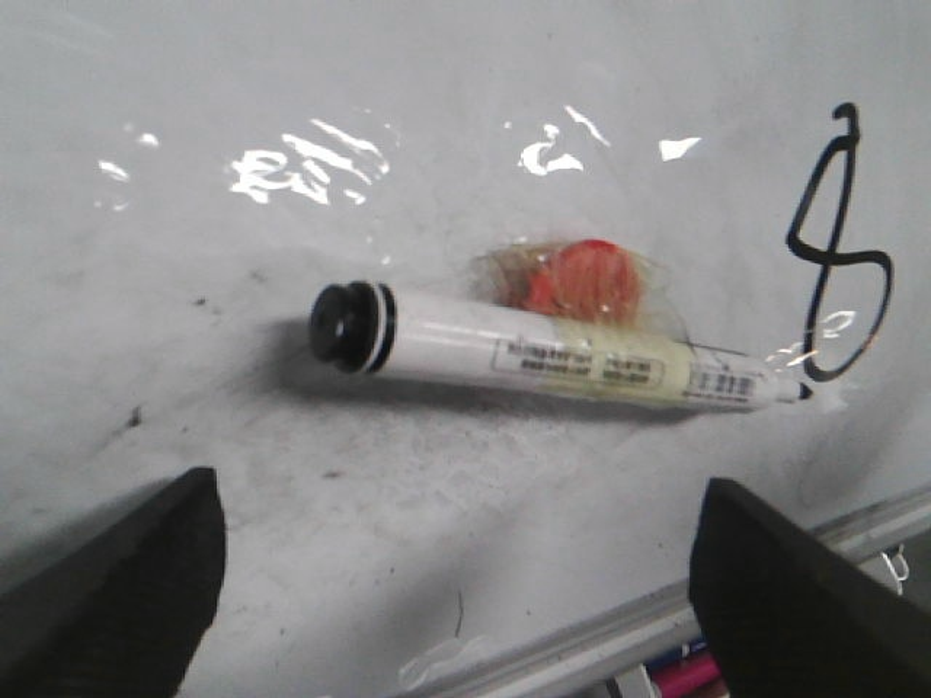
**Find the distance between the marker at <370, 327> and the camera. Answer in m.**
~0.112 metres.

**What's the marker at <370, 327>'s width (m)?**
~0.014 metres.

